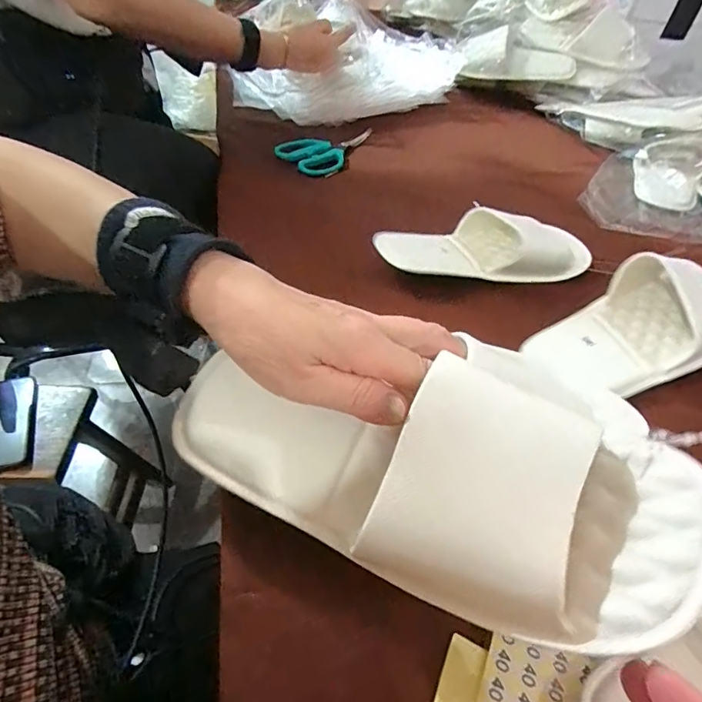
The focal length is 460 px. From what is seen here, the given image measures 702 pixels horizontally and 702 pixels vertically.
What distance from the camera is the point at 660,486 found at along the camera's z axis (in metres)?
0.213

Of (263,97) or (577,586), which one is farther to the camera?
(263,97)

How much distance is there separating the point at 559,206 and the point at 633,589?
0.516m

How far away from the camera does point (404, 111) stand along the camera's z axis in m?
0.776

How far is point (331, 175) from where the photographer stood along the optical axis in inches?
23.72

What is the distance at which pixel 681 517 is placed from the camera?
0.200 metres

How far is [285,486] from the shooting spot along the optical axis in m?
0.252

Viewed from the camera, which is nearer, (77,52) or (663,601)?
(663,601)

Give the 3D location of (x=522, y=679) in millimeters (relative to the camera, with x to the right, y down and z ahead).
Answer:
(89, 170, 237)

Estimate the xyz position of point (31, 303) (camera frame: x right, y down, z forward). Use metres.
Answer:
(-0.619, -0.092, 0.886)

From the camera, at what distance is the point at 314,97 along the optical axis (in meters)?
0.699

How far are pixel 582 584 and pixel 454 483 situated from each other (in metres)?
0.068

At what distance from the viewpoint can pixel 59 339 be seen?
918 mm

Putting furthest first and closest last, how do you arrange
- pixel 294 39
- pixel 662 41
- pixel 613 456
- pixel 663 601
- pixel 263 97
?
pixel 662 41 → pixel 263 97 → pixel 294 39 → pixel 613 456 → pixel 663 601

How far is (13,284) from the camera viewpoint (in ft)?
2.675

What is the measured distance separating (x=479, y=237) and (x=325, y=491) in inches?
14.14

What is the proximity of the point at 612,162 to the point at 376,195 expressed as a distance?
37.8 centimetres

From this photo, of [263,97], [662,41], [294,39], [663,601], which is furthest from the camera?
[662,41]

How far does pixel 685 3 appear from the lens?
1534 millimetres

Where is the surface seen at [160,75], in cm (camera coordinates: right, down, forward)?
(-86.3, -124.6, 206.8)

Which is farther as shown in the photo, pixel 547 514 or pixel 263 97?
pixel 263 97

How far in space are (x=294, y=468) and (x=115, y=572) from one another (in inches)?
11.75

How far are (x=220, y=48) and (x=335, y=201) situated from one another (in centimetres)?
28.8
